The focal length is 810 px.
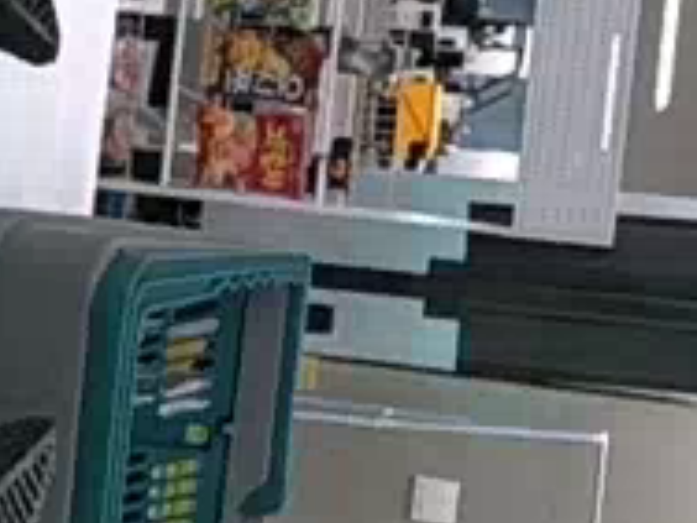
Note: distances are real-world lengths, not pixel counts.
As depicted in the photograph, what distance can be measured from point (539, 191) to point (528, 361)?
33.4 cm

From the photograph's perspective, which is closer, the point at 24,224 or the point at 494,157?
the point at 24,224

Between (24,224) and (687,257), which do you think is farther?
(687,257)

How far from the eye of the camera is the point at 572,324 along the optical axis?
4.960ft

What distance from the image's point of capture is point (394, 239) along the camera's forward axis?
2.327 m

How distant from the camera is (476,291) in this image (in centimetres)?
148.1

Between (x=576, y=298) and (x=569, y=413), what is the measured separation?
0.840m

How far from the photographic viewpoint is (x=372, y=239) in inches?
92.01

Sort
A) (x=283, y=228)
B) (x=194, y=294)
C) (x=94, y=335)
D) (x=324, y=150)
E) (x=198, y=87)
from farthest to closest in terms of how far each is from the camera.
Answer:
1. (x=283, y=228)
2. (x=198, y=87)
3. (x=324, y=150)
4. (x=194, y=294)
5. (x=94, y=335)

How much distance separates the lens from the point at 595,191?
5.002ft

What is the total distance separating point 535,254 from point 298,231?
974mm

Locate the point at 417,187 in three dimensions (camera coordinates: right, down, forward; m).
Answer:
(0.207, -0.223, 2.397)

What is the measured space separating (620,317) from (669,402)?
2.927 ft

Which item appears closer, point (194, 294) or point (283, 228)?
point (194, 294)

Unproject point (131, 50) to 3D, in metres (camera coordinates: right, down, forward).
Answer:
(-0.448, -0.439, 1.660)

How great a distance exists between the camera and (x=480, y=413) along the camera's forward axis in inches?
88.47

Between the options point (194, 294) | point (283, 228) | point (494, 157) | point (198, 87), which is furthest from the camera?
point (494, 157)

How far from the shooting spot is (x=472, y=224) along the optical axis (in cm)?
153.9

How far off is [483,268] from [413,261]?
787mm

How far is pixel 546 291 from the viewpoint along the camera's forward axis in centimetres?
147.7

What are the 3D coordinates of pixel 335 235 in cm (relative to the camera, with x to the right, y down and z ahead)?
(-3.5, -7.8, 235.3)

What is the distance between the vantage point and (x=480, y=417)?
2246 mm

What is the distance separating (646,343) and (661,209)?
2.180ft
